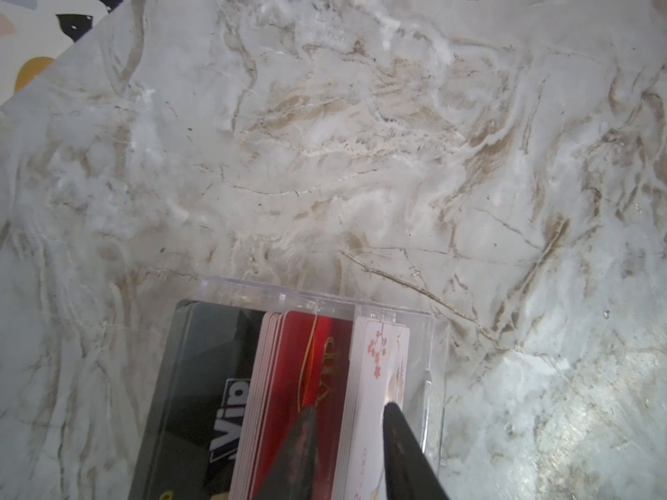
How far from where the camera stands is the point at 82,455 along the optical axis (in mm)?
178

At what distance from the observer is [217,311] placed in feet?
0.386

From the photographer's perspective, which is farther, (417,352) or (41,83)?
(41,83)

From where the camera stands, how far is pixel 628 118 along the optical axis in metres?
0.171

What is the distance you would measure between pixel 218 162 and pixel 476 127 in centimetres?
18.1

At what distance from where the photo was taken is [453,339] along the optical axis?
0.520 ft

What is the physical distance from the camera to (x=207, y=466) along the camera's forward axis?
110 millimetres

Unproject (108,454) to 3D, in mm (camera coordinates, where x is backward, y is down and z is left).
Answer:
(-176, 118, 138)

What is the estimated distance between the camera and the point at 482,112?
0.616 ft

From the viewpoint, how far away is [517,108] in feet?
0.605

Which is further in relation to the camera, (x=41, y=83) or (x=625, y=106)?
(x=41, y=83)

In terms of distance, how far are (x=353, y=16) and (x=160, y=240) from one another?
21.1cm

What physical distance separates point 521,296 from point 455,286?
0.122 ft

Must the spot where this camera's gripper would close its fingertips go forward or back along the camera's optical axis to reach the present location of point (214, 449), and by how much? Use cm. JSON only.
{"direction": "forward", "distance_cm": 2.0}

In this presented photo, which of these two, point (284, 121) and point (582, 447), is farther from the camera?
point (284, 121)

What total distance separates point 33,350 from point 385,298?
240 mm

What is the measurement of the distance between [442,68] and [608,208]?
136mm

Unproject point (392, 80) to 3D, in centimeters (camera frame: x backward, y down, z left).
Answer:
(-20.4, -11.2, -4.3)

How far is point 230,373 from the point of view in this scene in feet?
0.386

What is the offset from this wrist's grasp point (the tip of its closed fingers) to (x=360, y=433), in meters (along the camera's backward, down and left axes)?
(-0.020, 0.015, -0.007)

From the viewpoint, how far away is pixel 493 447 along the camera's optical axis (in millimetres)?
143

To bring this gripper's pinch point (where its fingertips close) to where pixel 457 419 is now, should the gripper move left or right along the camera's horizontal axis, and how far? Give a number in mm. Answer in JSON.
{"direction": "right", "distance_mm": 65}

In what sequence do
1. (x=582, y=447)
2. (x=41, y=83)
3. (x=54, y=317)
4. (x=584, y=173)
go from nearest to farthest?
1. (x=582, y=447)
2. (x=584, y=173)
3. (x=54, y=317)
4. (x=41, y=83)

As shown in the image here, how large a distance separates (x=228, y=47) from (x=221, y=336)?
21.9cm

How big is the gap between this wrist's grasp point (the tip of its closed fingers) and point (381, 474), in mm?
57

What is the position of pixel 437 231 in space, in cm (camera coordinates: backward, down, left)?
(-17.5, -1.0, -6.6)

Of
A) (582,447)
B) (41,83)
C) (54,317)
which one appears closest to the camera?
(582,447)
